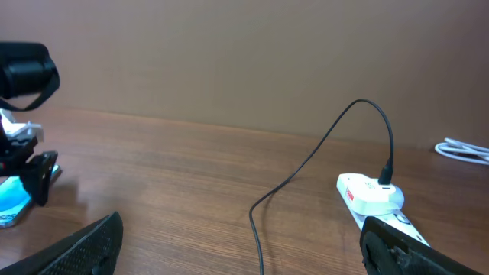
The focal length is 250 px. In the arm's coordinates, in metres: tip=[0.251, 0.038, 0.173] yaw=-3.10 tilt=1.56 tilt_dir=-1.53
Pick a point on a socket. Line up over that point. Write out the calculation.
Socket: at (375, 194)
Going straight down, the gripper lands: below the picture
Gap right in the picture ~ 0.182 m
Gap up in the picture ~ 0.196 m
Picture right, in the arm's axes = (cos(yaw), sin(yaw)) = (cos(-3.10), sin(-3.10)) = (-0.999, -0.042)
Picture up, in the arm's axes = (-sin(yaw), cos(yaw)) = (0.042, -0.999)
Move = gap right * picture right + gap up * picture up = 0.182 * (-0.999, -0.042) + 0.196 * (0.042, -0.999) = (-0.174, -0.203) m
Goal = tip + move = (0.251, 0.038) + (-0.174, -0.203) = (0.077, -0.165) m
Length of the move = sqrt((-0.174)**2 + (-0.203)**2) = 0.267 m
Lined up before moving (within 0.02 m)? 0.267 >= 0.02, so no
